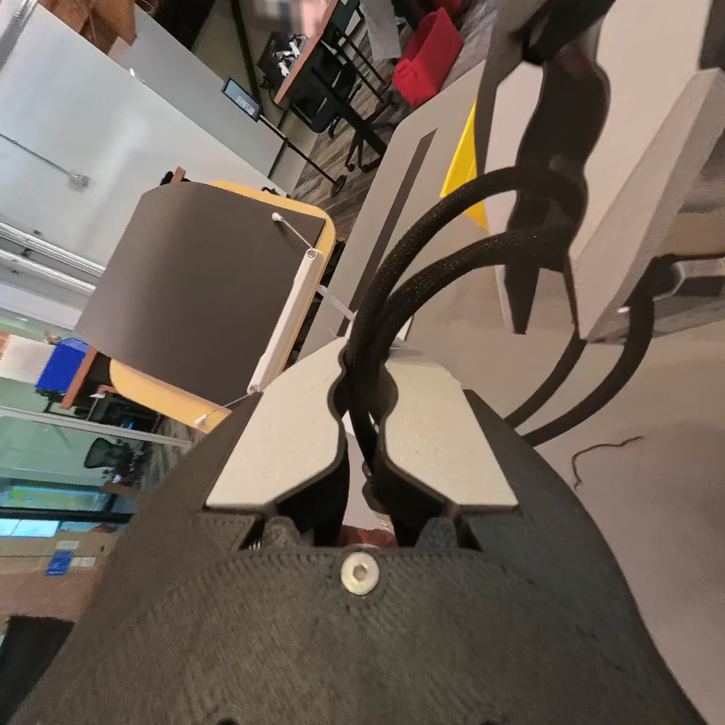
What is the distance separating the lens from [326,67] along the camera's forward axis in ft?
7.927

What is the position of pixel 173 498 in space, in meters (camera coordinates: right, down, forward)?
(-0.040, 0.029, 0.064)

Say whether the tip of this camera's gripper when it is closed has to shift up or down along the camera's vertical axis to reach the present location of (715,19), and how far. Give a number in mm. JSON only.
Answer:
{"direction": "up", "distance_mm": 63}

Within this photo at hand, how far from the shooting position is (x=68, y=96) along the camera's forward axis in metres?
3.173

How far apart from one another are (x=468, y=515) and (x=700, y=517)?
0.804 feet

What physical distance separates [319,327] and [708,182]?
2.145 ft

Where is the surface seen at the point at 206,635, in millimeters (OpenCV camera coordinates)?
(-22, 38, 43)

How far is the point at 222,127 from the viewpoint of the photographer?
15.881 ft

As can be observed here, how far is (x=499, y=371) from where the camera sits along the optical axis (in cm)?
33.4

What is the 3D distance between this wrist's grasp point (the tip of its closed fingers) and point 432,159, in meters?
0.610

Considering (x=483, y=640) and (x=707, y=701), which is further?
(x=707, y=701)

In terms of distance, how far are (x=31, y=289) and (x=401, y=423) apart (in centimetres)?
479.7

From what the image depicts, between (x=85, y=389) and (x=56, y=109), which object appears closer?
(x=85, y=389)

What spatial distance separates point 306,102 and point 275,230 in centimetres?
296.3

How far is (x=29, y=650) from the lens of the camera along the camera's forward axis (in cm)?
76.8

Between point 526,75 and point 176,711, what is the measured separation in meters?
0.187

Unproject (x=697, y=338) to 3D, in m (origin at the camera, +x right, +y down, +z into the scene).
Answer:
(0.247, -0.017, 0.224)

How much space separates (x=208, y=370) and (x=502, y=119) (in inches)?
15.53

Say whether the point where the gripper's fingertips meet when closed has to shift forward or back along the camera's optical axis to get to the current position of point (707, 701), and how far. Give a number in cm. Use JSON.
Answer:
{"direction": "forward", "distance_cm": 2.6}

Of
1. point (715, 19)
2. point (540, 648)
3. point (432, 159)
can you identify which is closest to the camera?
point (540, 648)

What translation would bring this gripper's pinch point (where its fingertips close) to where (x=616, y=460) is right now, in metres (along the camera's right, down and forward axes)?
(0.195, 0.086, 0.092)

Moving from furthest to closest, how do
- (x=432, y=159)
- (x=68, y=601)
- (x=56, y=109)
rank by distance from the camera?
(x=56, y=109) > (x=68, y=601) > (x=432, y=159)

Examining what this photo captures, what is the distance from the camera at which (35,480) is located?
4216 mm

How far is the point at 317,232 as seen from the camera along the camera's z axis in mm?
418

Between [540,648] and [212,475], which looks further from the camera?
[212,475]

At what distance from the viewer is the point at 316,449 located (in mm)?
75

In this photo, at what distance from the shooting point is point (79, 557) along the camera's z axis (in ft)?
8.990
